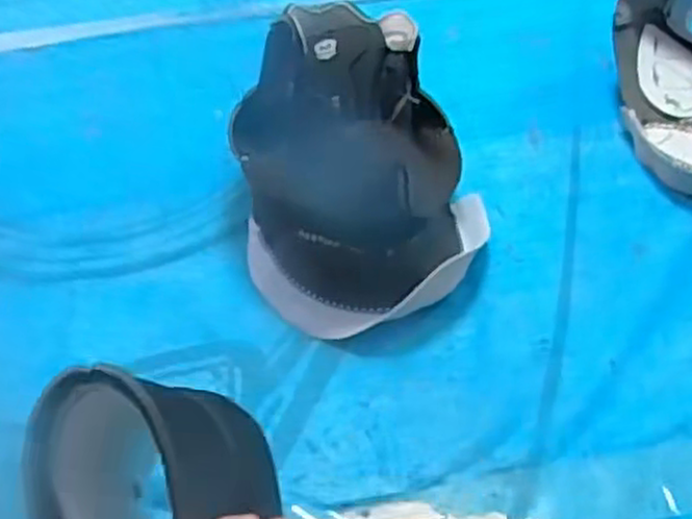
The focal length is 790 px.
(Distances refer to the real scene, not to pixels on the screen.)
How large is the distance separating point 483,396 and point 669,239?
0.21 metres

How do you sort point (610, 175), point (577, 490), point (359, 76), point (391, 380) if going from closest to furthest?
point (577, 490) < point (391, 380) < point (359, 76) < point (610, 175)

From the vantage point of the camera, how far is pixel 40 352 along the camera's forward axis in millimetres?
555

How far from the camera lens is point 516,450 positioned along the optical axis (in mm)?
475

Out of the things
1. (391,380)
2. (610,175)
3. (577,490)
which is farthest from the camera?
(610,175)

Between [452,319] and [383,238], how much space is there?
0.07 metres

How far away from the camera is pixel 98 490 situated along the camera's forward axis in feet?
0.90

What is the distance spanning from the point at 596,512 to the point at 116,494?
28.3cm

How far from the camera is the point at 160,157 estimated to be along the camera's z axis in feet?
2.36

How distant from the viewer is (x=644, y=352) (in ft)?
1.72

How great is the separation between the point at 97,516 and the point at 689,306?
439 mm

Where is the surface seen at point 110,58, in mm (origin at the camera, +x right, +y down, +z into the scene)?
(-255, -217, 853)

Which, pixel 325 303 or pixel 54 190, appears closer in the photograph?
pixel 325 303

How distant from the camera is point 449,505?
0.45 meters

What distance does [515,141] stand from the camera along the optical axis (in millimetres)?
697

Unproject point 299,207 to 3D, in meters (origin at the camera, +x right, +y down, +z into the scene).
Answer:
(-0.034, -0.038, 0.573)

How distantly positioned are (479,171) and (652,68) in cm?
20.0

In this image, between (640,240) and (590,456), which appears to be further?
(640,240)

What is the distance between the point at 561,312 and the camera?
552 mm

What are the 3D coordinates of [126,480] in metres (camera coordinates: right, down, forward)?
(-0.079, 0.079, 0.283)

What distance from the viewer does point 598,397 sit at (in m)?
0.50

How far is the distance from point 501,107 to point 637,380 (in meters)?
0.32

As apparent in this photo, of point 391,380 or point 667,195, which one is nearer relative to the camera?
point 391,380
